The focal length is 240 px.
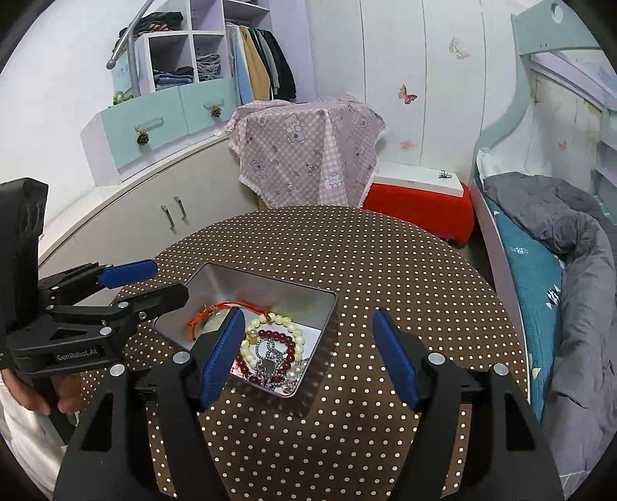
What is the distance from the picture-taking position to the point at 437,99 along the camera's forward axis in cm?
107.5

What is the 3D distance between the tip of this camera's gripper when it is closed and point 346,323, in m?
0.119

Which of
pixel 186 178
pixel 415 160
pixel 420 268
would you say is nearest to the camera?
pixel 420 268

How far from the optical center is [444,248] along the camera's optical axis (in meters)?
0.302

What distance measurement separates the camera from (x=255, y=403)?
175mm

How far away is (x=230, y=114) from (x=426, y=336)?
1.217m

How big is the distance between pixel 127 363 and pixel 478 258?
5.215 feet

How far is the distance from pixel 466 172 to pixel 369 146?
28.33 inches

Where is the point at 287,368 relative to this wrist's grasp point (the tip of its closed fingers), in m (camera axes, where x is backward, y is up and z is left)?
(-0.062, -0.066, 0.019)

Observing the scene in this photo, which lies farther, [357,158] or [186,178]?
[357,158]

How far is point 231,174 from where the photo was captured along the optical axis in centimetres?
102.4

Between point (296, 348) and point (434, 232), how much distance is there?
1.345 meters

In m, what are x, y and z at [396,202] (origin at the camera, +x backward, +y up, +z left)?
(-1.277, 0.279, -0.511)

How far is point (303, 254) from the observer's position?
0.329m

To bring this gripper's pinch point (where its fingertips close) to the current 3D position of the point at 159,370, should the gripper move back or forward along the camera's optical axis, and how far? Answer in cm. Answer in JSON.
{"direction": "back", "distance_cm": 6.7}

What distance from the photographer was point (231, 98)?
0.973m

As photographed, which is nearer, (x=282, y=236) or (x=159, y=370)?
(x=159, y=370)

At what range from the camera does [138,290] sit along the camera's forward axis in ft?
0.977

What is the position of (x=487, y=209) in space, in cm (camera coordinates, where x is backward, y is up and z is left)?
(-93.2, 21.0, -90.6)

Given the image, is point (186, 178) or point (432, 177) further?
point (432, 177)

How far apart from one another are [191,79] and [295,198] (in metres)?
0.755

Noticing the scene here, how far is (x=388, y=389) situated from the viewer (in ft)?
0.569

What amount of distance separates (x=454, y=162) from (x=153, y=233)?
1.694 m

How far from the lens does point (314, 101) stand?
4.364 ft

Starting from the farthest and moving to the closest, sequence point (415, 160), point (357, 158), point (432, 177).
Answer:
1. point (415, 160)
2. point (432, 177)
3. point (357, 158)

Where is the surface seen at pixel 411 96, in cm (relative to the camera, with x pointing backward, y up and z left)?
(-113.9, 95.7, -64.2)

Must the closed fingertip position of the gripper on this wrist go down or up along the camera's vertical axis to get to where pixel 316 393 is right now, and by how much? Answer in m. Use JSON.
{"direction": "down", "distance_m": 0.086}
